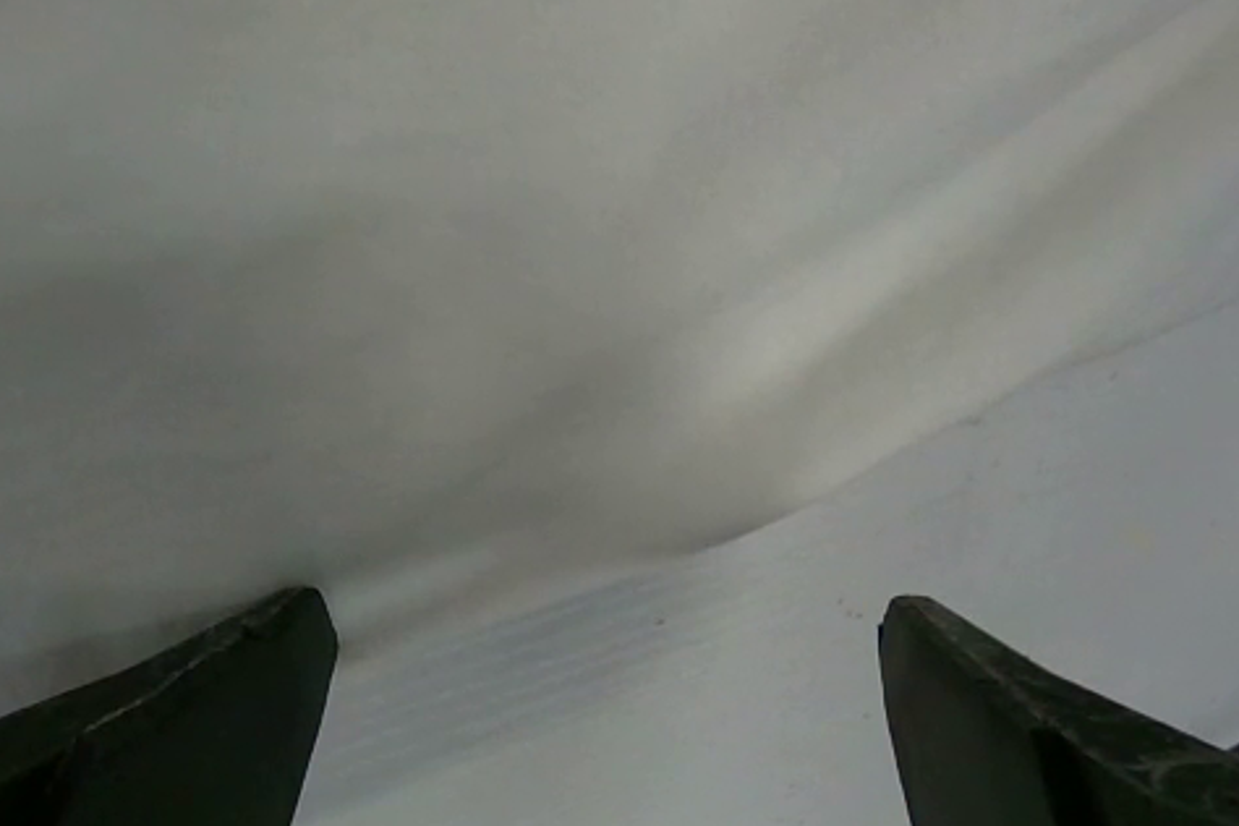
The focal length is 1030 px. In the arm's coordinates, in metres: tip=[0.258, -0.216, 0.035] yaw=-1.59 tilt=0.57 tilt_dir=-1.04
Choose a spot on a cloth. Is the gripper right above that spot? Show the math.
Cloth: at (440, 244)
Going straight down, the gripper lands at: (539, 542)
Error right in the picture ~ -0.011 m
Error up in the picture ~ 0.052 m
Picture right, in the arm's axes = (cos(yaw), sin(yaw)) = (cos(-1.59), sin(-1.59)) = (-0.019, -1.000)
Picture up, in the arm's axes = (-sin(yaw), cos(yaw)) = (1.000, -0.019)
Move = error right * picture right + error up * picture up = -0.011 * (-0.019, -1.000) + 0.052 * (1.000, -0.019) = (0.052, 0.010) m
Goal = tip + move = (0.258, -0.216) + (0.052, 0.010) = (0.310, -0.206) m
Distance to move = sqrt(0.052**2 + 0.010**2) = 0.053 m
Lined up (within 0.02 m)? 0.053 >= 0.02, so no
